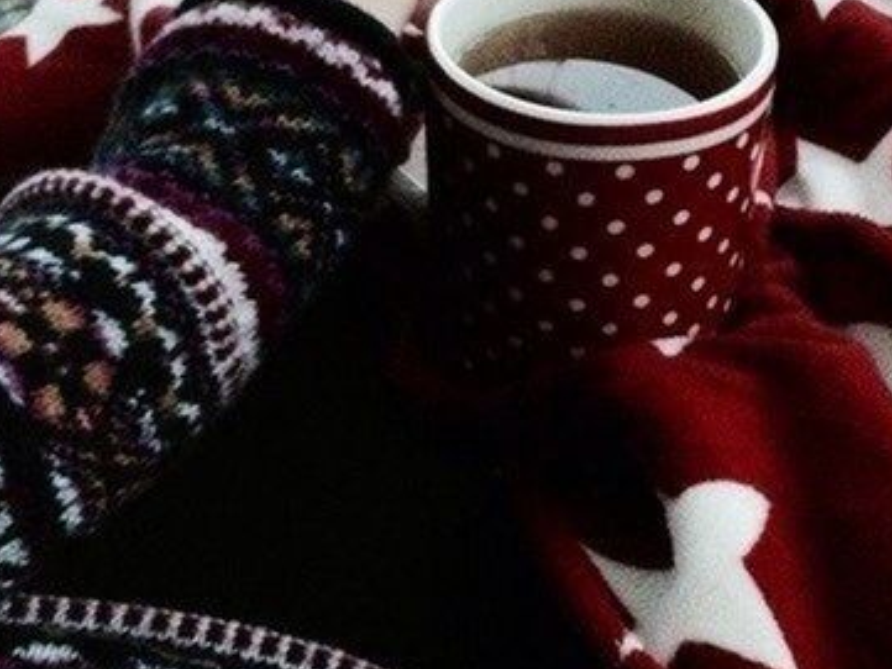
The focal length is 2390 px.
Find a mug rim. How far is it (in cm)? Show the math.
Location: (586, 117)
Endpoints: (426, 35), (777, 55)
Span in pixels = sqrt((777 - 426)**2 + (55 - 35)**2) = 352 px
Actual span ~ 8.3 cm
Distance = focal length * actual span / span in pixels = 2390 * 8.3 / 352 = 56.4 cm
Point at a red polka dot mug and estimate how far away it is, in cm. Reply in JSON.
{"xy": [594, 176], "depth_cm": 56.4}
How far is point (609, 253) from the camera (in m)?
0.579
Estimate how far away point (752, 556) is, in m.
0.569
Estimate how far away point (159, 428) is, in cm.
59.9
